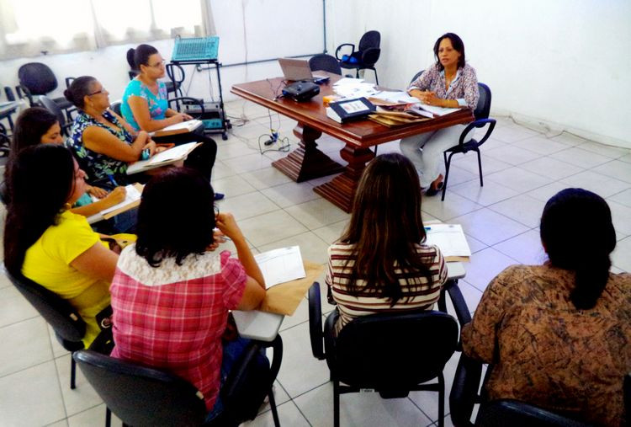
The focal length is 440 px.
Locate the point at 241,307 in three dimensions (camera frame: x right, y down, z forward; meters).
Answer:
(-0.22, 0.28, 1.30)

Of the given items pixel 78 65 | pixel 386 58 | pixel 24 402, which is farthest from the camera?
pixel 386 58

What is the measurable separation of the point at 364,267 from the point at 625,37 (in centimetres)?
429

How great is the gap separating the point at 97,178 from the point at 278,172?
1735mm

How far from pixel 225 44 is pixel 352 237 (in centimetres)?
562

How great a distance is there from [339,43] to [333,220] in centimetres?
484

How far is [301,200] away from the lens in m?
3.49

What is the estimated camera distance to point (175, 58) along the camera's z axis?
15.5 feet

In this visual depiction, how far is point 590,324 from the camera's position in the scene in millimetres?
1009

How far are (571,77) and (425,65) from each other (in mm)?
1972

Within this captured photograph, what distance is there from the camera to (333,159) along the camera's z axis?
13.9ft

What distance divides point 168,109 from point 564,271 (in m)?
3.16

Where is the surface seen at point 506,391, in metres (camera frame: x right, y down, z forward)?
(0.50, 0.46, 1.14)

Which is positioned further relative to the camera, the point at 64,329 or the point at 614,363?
the point at 64,329

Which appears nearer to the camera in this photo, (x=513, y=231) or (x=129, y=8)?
(x=513, y=231)

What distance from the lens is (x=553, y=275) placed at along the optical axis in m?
1.06

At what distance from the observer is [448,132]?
3.34 metres

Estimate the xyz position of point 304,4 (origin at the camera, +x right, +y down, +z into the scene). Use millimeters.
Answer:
(-159, -3162, 6602)

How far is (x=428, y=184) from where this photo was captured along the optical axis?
3.45m

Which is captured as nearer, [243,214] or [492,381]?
[492,381]

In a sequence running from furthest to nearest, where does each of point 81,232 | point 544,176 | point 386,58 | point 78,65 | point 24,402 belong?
point 386,58 > point 78,65 > point 544,176 > point 24,402 > point 81,232

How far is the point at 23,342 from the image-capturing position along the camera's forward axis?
219 cm

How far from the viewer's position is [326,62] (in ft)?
15.3
